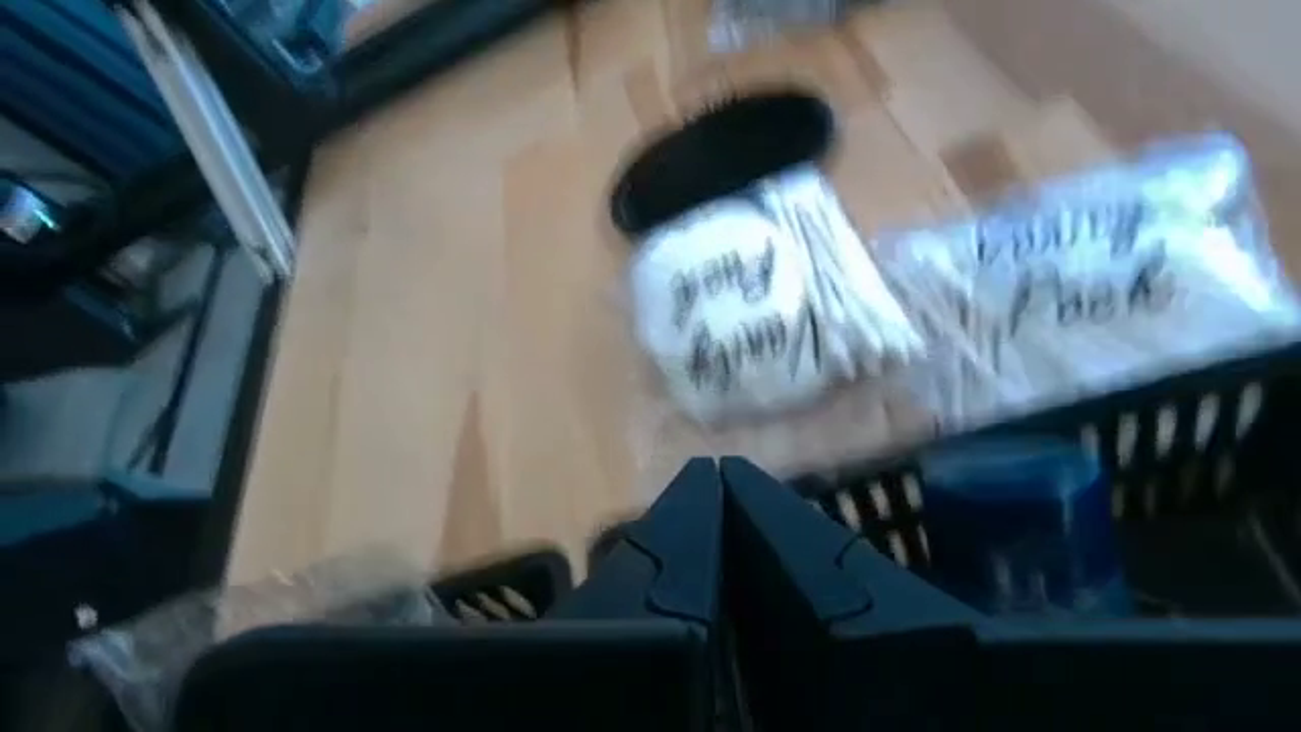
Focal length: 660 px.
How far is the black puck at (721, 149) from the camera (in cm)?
26.5
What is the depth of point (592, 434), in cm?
22.8
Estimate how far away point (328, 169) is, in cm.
40.6
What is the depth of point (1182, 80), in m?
0.207
